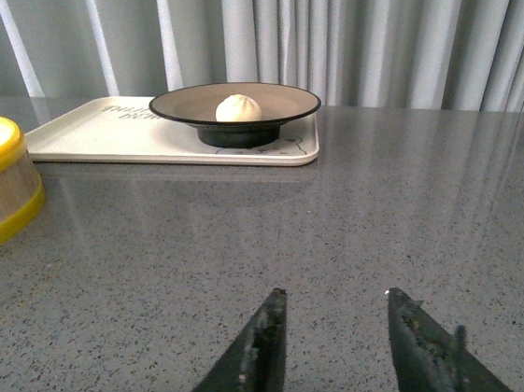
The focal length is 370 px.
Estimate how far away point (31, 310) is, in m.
0.234
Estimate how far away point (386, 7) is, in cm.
60.4
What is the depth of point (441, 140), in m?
0.536
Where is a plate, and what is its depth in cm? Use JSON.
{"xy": [191, 105], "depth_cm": 54.1}
